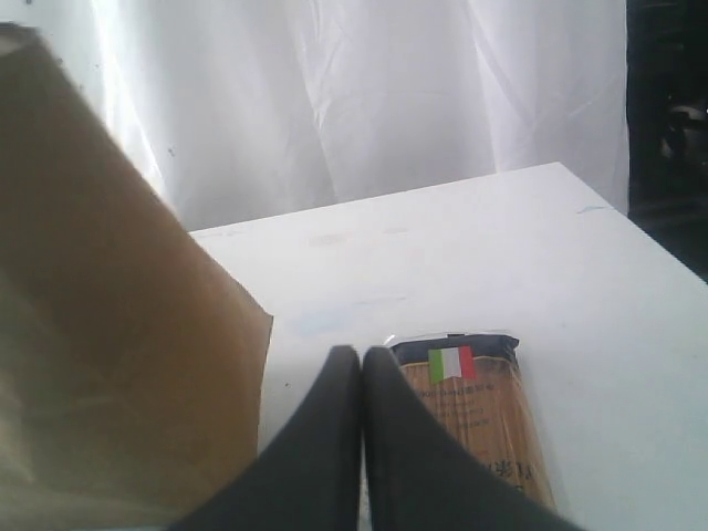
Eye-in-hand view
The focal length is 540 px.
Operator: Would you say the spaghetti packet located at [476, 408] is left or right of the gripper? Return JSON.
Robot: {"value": "right"}
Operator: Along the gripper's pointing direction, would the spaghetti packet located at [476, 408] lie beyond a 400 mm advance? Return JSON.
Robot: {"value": false}
